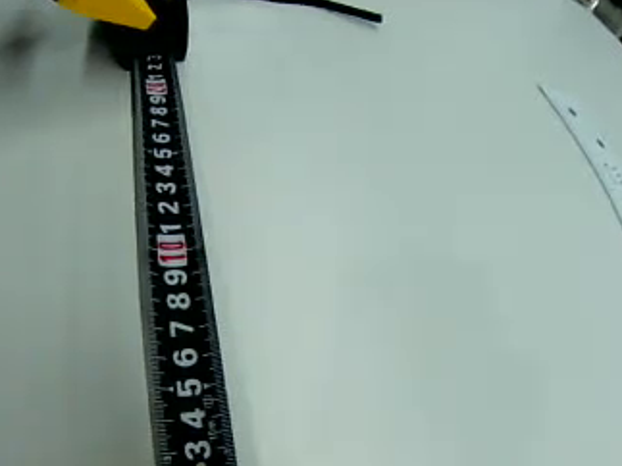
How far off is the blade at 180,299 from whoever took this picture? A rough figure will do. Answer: 12 centimeters.
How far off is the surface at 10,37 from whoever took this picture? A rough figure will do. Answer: 22 centimeters.
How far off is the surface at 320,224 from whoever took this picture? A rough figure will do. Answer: 17 centimeters.
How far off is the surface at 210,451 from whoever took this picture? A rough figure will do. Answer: 10 centimeters.
